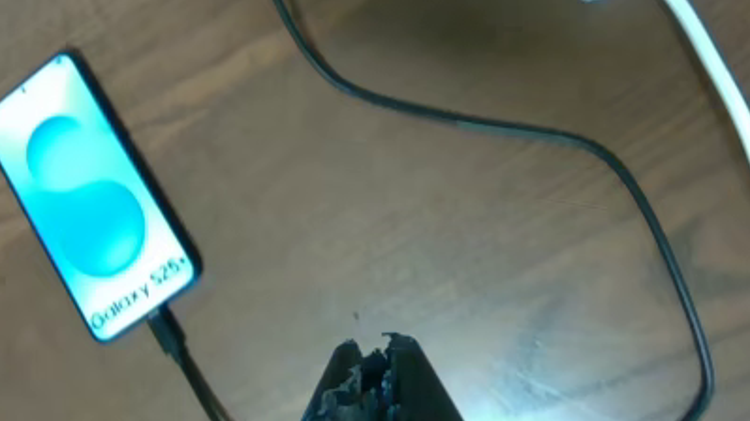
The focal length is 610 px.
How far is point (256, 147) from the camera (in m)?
0.338
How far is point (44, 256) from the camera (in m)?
0.356
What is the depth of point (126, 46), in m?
0.358
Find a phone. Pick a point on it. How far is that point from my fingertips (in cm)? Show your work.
Where the fingertips would meet: at (359, 398), depth ≈ 9.5 cm
Phone: at (117, 245), depth ≈ 33.8 cm
Ahead = object depth − fingertip depth = 33.8 − 9.5 = 24.3 cm
Right of the fingertips ≈ -13.5 cm
Down from the fingertips ≈ 0.5 cm
Distance = √(ahead² + right² + down²) = √(24.3² + (-13.5)² + 0.5²) = 27.8 cm
